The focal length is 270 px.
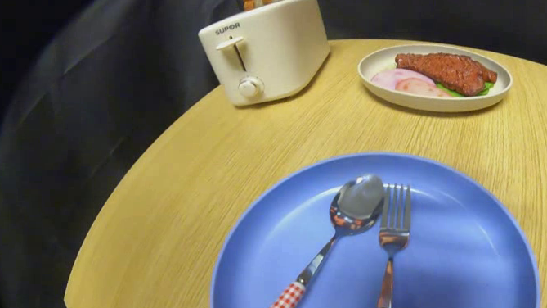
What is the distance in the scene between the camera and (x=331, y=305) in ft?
0.467

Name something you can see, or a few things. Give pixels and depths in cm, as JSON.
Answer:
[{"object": "pale dish", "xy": [433, 78], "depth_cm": 29.4}, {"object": "blue plate", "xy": [475, 283], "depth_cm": 10.8}, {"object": "spoon", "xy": [325, 251], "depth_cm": 16.9}, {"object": "fork", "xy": [387, 287], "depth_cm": 12.9}, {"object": "cream toaster", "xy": [267, 49], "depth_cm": 32.2}]

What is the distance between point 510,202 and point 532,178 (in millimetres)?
45

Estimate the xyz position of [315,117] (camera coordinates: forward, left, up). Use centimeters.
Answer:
(32.8, -4.8, 5.2)

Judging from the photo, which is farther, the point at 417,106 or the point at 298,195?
the point at 417,106

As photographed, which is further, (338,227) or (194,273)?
(194,273)

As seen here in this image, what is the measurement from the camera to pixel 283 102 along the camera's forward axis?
390 millimetres

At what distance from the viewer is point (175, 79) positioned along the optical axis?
2.826ft

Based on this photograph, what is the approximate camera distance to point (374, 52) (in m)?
0.368

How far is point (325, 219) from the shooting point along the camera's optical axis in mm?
195

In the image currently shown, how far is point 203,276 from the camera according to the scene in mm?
210

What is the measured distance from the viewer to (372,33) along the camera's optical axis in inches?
24.71

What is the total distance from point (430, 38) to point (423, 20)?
5.9 cm

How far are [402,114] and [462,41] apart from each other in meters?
0.421

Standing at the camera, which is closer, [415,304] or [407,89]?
[415,304]

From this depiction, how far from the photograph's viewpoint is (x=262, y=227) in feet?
0.665

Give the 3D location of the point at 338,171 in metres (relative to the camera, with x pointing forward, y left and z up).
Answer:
(0.209, -0.052, -0.016)

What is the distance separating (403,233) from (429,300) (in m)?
0.055
